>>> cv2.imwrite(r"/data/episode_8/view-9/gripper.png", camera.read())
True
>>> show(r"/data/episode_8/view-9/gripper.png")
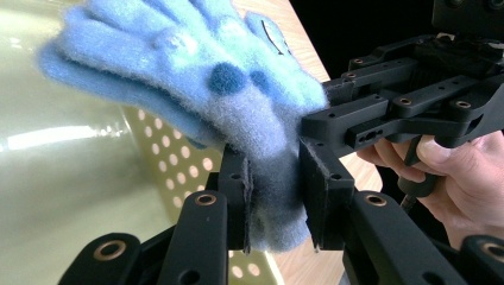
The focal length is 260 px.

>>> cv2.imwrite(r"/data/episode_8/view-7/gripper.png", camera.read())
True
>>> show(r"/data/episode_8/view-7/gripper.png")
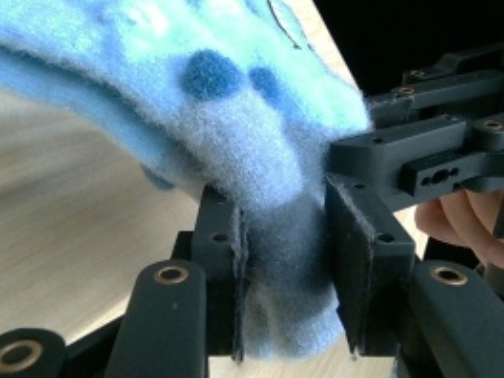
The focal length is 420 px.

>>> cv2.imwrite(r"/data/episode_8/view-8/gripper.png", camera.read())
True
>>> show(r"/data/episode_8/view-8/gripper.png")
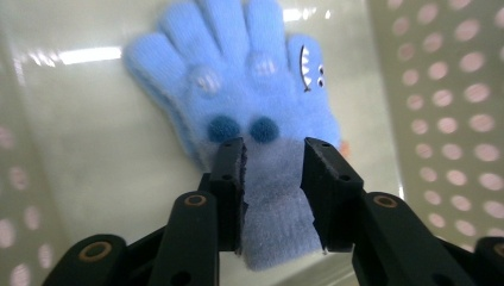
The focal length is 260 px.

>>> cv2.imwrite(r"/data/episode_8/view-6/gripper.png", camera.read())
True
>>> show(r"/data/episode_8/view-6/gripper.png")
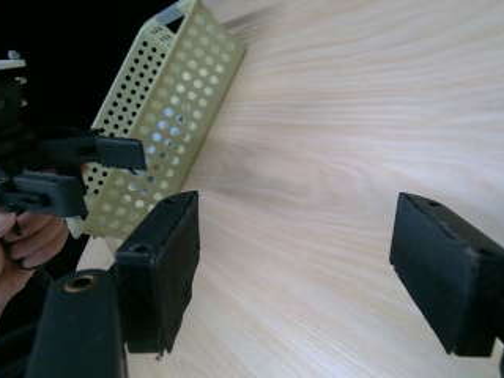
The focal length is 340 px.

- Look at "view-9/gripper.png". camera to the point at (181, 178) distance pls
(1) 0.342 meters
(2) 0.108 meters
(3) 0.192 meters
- 3
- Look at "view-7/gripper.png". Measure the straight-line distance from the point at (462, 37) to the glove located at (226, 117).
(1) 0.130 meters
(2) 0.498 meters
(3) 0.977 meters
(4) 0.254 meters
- 2
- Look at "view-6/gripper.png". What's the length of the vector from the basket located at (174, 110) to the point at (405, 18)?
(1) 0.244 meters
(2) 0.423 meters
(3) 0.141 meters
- 1
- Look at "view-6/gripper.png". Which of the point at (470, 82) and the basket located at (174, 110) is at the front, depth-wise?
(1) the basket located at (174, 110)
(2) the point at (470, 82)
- 2
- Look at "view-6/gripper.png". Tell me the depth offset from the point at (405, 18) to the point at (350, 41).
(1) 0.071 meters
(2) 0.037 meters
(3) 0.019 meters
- 2
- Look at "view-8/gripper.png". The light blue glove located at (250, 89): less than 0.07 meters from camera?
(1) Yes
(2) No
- 2
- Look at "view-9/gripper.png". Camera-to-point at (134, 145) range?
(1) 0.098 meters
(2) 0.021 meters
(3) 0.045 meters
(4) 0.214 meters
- 4
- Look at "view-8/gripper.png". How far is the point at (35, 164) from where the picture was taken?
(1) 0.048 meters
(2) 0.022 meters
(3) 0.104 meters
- 3
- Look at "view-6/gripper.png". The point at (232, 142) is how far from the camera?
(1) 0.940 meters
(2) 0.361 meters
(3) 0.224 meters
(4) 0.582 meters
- 2
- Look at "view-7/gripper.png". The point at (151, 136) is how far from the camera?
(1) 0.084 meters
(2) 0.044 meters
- 1
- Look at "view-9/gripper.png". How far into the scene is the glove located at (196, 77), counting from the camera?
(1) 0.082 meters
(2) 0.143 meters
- 1
